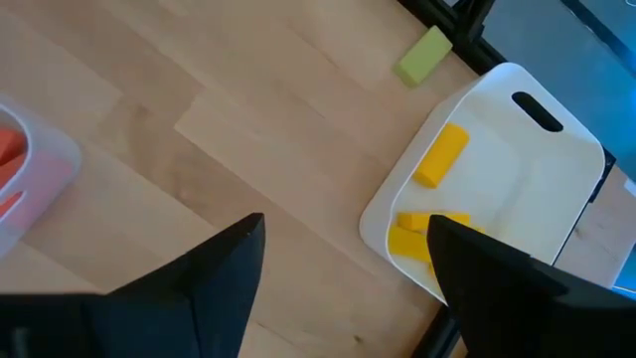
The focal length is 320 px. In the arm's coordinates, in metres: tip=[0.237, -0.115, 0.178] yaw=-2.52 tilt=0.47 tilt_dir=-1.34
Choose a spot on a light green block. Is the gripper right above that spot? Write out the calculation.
Light green block: at (431, 49)
Spot straight below the gripper: (288, 213)
Gap right in the image ≈ 0.144 m
Gap up in the image ≈ 0.166 m
Image right, in the arm's axes = (cos(yaw), sin(yaw)) = (cos(-2.52), sin(-2.52)) = (-0.813, -0.582)
Image up, in the arm's axes = (-sin(yaw), cos(yaw)) = (0.582, -0.813)
Move = gap right × image right + gap up × image up = 0.144 × (-0.813, -0.582) + 0.166 × (0.582, -0.813) = (-0.020, -0.219) m
Goal = tip + move = (0.237, -0.115) + (-0.020, -0.219) = (0.217, -0.334) m
Length of the move = √((-0.020)² + (-0.219)²) = 0.220 m
Lined up (within 0.02 m)? 0.220 ≥ 0.02, so no
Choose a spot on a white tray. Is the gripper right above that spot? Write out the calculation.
White tray: at (522, 178)
Spot straight below the gripper: (288, 213)
Gap right in the image ≈ 0.250 m
Gap up in the image ≈ 0.035 m
Image right, in the arm's axes = (cos(yaw), sin(yaw)) = (cos(-2.52), sin(-2.52)) = (-0.813, -0.582)
Image up, in the arm's axes = (-sin(yaw), cos(yaw)) = (0.582, -0.813)
Move = gap right × image right + gap up × image up = 0.250 × (-0.813, -0.582) + 0.035 × (0.582, -0.813) = (-0.183, -0.174) m
Goal = tip + move = (0.237, -0.115) + (-0.183, -0.174) = (0.054, -0.289) m
Length of the move = √((-0.183)² + (-0.174)²) = 0.253 m
Lined up (within 0.02 m)? 0.253 ≥ 0.02, so no
